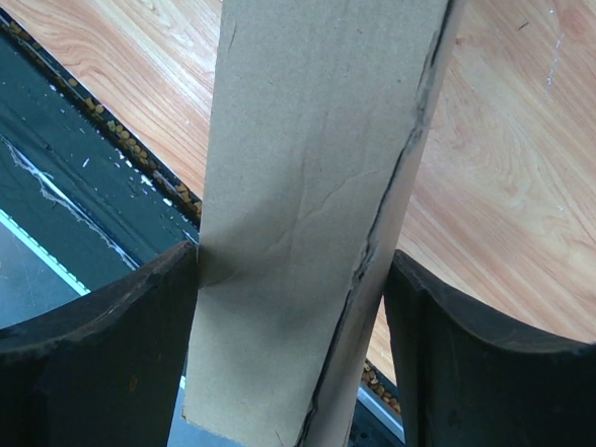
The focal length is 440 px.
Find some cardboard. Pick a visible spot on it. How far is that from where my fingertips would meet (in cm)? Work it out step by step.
Where the fingertips would meet: at (290, 253), depth ≈ 14.9 cm
Cardboard: at (338, 28), depth ≈ 10.7 cm
Forward = object depth − fingertip depth = 10.7 − 14.9 = -4.2 cm
Right of the fingertips ≈ 1.3 cm
Down from the fingertips ≈ -6.0 cm
Total distance = √(forward² + right² + down²) = √((-4.2)² + 1.3² + (-6.0)²) = 7.4 cm
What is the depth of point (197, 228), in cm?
34.5
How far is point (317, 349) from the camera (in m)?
0.139
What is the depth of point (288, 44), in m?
0.111
